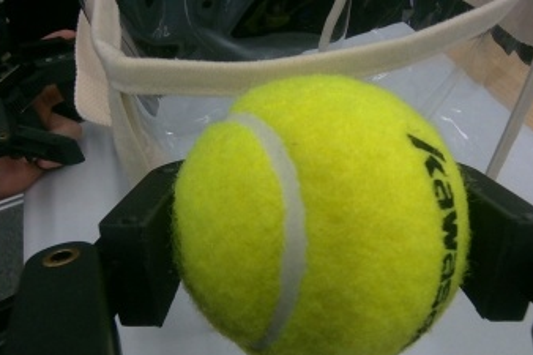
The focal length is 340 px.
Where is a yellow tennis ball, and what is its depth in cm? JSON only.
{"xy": [322, 226], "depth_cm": 4.8}
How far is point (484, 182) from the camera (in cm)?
8.4
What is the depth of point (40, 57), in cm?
29.1
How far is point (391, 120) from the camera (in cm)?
5.5
